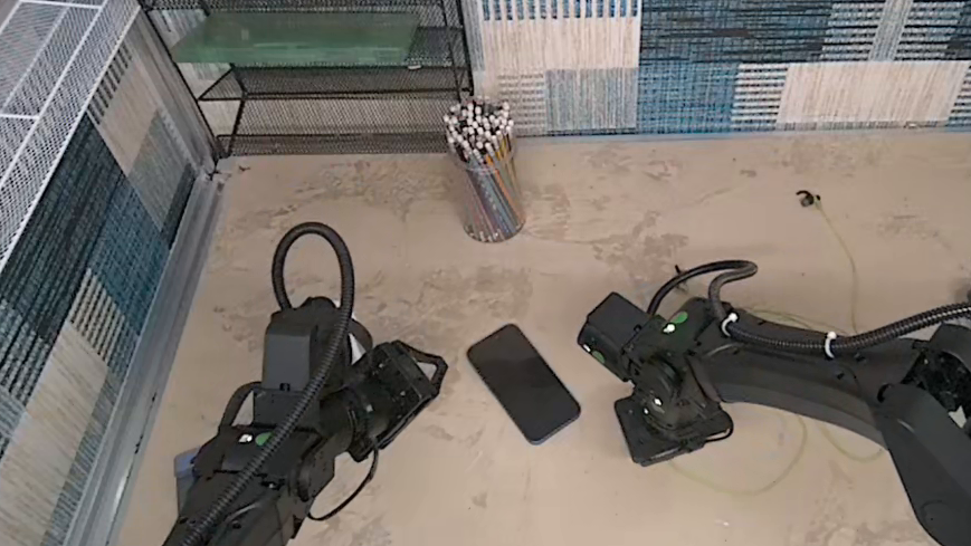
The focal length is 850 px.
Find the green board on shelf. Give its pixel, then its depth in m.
(238, 39), 0.996 m
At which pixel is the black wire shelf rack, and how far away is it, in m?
(293, 26), 1.075 m
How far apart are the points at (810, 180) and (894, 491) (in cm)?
45.0
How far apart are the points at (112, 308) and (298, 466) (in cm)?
58.1
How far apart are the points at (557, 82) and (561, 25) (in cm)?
9.7
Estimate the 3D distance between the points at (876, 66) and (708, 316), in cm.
66.6
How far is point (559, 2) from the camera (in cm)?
109.9
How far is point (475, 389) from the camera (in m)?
0.98
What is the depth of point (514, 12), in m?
1.11
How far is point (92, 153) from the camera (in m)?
0.99
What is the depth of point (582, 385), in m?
0.97
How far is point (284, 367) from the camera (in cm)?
64.1
